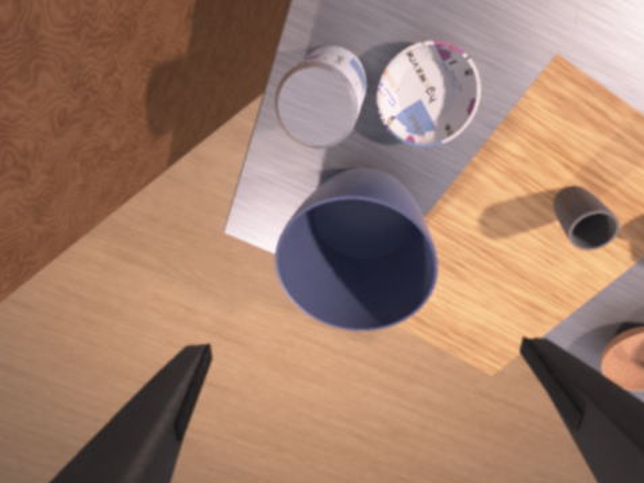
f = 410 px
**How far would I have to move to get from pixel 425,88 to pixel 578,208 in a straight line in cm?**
20.3

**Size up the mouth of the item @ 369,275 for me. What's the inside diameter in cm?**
16.5

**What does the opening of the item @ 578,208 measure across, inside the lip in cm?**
4.2

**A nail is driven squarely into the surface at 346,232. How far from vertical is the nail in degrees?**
0

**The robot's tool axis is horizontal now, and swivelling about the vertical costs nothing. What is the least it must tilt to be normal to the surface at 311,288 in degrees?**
7

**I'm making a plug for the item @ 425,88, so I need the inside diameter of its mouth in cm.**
9.6

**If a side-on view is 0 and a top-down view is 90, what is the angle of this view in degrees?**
57

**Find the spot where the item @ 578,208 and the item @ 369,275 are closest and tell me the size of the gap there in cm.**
13.9

